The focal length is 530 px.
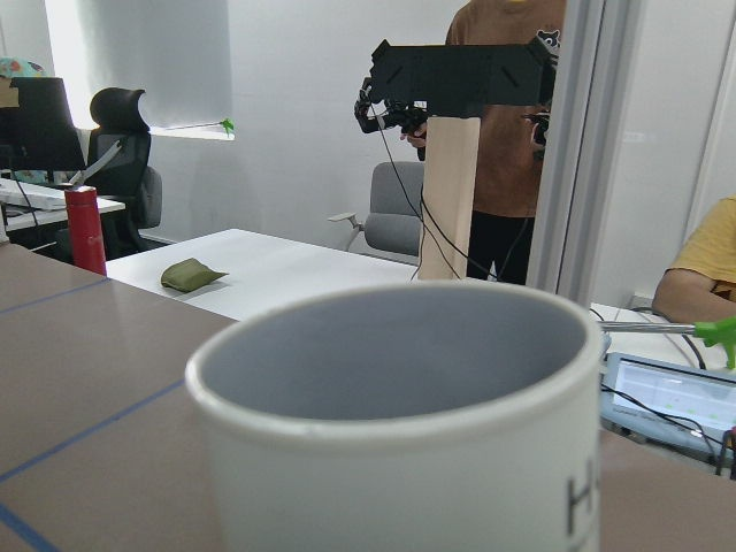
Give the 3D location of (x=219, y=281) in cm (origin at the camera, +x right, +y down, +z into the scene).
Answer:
(-36.4, 1.7, 128.7)

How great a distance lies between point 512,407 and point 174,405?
59.7 centimetres

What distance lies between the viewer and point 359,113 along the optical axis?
1.319 m

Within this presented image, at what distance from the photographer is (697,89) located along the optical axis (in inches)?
78.87

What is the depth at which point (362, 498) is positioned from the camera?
91mm

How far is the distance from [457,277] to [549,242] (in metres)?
0.783

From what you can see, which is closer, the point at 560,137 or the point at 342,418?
the point at 342,418

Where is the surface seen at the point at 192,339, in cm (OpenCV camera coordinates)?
(-25.9, 9.6, 78.0)

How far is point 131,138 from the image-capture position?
2577 millimetres

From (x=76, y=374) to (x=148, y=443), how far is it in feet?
0.659

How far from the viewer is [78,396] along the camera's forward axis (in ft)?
2.073

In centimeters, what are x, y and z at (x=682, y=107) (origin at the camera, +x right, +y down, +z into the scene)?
(120.7, -64.3, 204.4)

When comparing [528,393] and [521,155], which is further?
[521,155]

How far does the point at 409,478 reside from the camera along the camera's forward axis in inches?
3.55

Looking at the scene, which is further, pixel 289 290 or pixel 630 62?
pixel 289 290

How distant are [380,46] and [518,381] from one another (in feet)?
4.018

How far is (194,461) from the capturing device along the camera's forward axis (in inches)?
20.79

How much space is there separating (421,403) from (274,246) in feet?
4.738

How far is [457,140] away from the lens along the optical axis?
1208 millimetres

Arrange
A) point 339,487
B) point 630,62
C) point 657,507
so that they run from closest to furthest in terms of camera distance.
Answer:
point 339,487 < point 630,62 < point 657,507

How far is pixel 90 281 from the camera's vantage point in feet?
3.268

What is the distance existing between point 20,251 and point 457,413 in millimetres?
1328

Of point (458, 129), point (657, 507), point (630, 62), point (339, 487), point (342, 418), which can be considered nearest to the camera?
point (339, 487)
